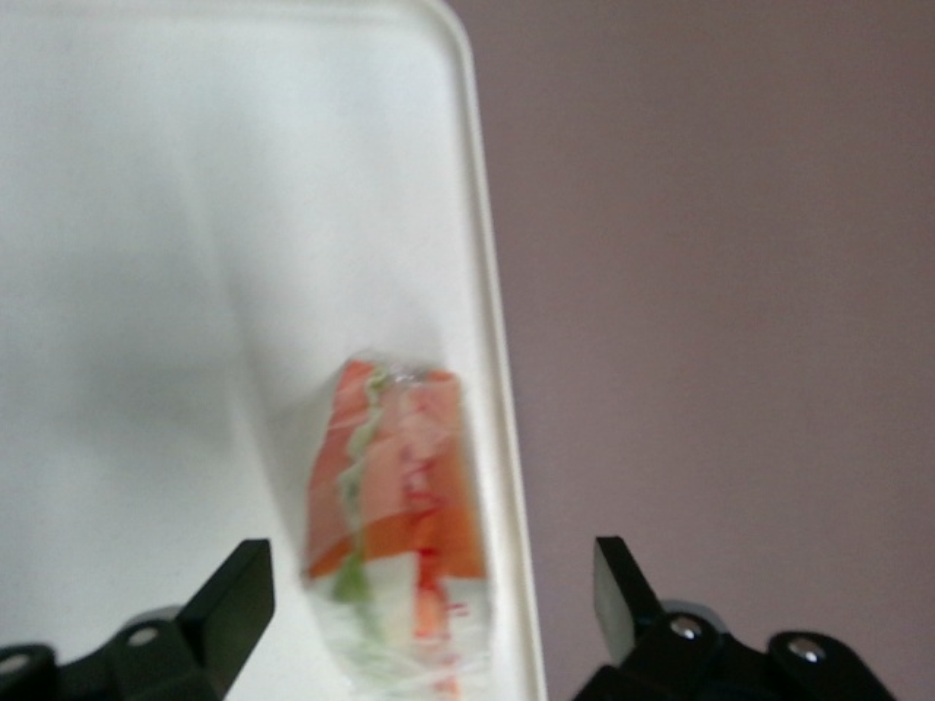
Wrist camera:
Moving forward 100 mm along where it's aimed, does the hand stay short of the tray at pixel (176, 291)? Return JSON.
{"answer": false}

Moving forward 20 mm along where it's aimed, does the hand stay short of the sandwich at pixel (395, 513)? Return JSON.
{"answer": true}

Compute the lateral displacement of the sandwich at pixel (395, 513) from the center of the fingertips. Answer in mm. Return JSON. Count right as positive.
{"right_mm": -16}

